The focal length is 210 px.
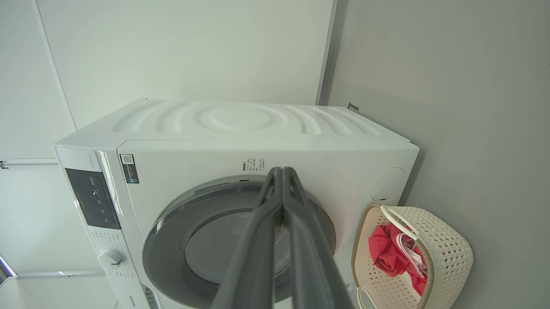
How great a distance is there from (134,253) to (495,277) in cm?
78.2

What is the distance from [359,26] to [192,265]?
3.549 ft

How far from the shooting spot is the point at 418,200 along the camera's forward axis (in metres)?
0.56

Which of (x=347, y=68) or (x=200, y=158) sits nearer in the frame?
(x=200, y=158)

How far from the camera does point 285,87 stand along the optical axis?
1010 millimetres

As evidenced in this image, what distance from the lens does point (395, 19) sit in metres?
0.65

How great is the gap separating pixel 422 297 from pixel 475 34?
1.794 ft

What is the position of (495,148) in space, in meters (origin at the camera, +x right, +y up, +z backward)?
(0.422, 0.042, -0.382)

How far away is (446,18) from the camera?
480 mm

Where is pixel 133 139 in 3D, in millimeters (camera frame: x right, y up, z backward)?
(-297, 67, -437)

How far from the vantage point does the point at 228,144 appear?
0.44 metres

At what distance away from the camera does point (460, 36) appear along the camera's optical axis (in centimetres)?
44.7

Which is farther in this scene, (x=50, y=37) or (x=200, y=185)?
(x=50, y=37)

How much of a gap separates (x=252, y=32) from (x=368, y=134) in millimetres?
674

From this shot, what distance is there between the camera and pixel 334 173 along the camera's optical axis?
496 mm

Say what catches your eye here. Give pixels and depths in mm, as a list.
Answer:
- basket (450, 258): 395 mm
- door (171, 240): 493 mm

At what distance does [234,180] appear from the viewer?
18.10 inches

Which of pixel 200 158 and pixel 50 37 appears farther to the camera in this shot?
pixel 50 37
